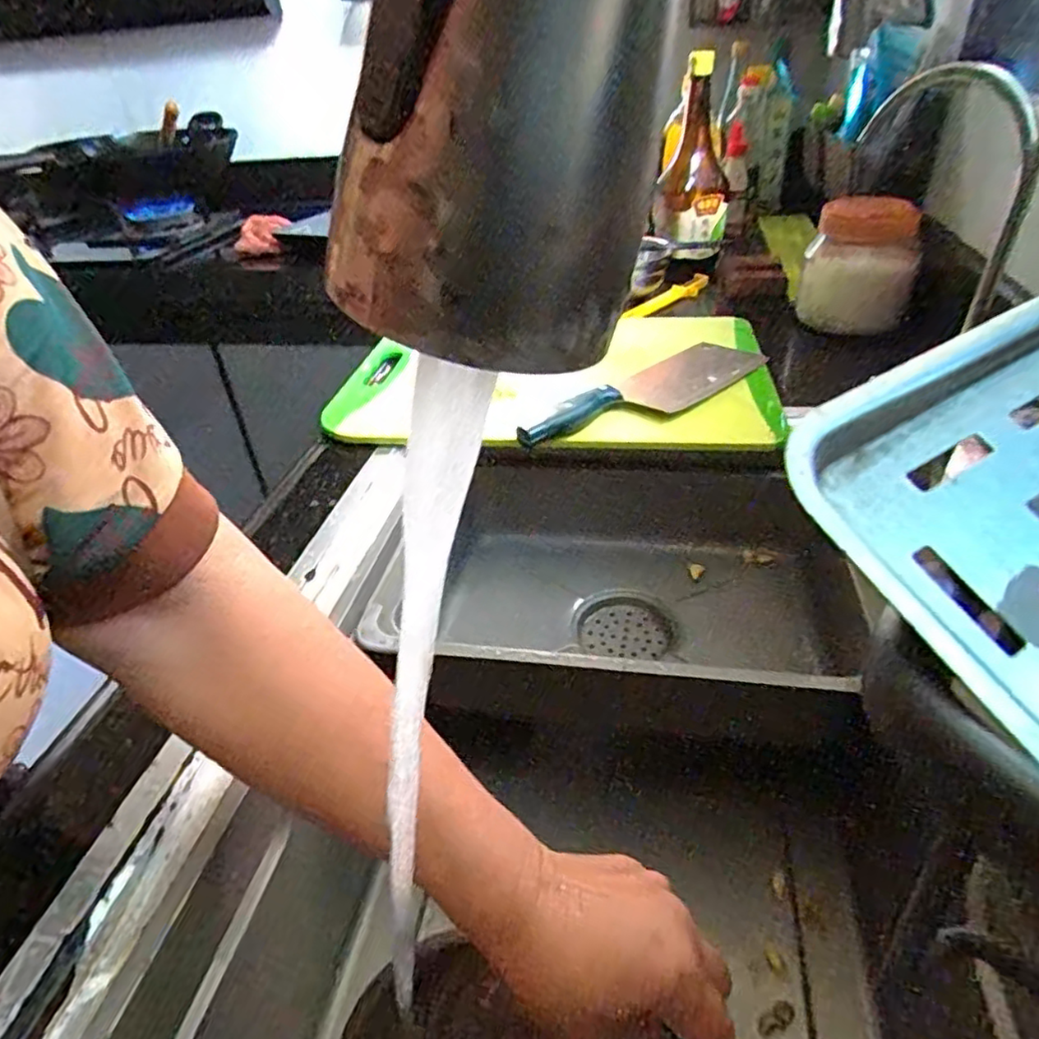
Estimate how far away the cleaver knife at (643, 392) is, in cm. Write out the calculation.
Opposite edges: (525, 448), (751, 352)
Real size parallel to the image plane ≈ 22.4 cm
Size in the image = sqrt((751 - 525)^2 + (448 - 352)^2) = 246 px
Focal length ≈ 650 px
Depth = focal length * real size / size in the image = 650 * 22.4 / 246 = 59.2 cm
